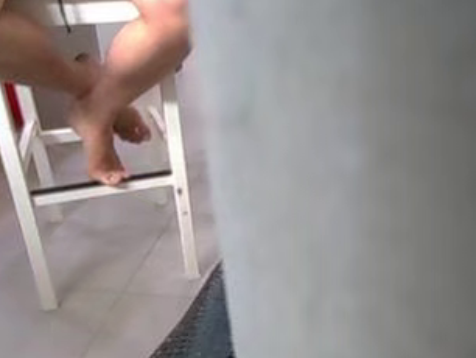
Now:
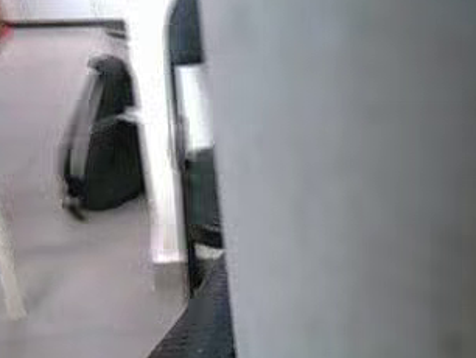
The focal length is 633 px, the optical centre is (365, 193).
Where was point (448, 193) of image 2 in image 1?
out of view
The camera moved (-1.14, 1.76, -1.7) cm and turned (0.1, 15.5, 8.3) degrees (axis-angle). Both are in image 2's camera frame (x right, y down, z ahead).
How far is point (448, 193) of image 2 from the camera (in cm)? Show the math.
Match in image 1: out of view, so can't triangulate
Depth by eye ≈ 4.5 cm
